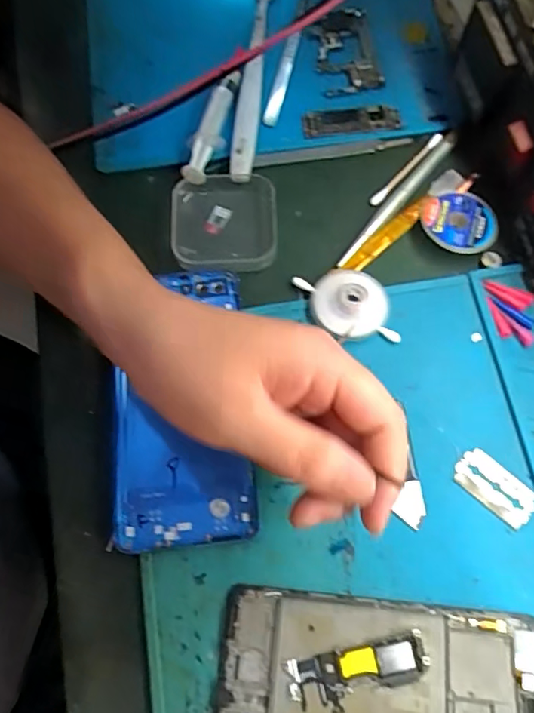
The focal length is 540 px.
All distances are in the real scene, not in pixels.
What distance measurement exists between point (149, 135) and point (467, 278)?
0.213 metres

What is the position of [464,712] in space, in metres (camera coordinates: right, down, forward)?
(0.091, 0.164, 0.245)

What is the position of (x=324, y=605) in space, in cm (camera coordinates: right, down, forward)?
(2.8, 12.2, 26.2)

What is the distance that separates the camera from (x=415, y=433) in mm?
295

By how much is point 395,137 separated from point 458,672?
0.313 meters

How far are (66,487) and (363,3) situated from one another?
0.373 m

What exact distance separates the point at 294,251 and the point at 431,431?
0.444 feet

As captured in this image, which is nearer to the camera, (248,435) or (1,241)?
(248,435)

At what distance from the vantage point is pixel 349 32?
0.389m

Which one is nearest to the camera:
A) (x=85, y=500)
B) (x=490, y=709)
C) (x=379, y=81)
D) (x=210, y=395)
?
(x=210, y=395)

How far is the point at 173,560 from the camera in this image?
0.272m

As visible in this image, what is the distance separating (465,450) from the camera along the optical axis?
0.944ft

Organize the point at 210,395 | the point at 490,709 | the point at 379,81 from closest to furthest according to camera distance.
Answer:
the point at 210,395, the point at 490,709, the point at 379,81

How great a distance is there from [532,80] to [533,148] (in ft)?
0.108

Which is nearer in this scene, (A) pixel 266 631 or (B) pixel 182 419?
(B) pixel 182 419

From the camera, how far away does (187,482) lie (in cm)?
28.5

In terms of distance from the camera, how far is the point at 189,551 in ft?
0.894

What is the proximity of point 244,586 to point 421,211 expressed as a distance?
24.0 centimetres

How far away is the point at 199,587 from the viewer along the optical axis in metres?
0.268

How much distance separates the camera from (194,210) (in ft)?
1.134

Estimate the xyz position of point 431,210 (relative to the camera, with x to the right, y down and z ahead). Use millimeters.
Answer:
(101, -89, 332)

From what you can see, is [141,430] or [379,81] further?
[379,81]

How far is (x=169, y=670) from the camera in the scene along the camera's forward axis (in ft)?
0.839
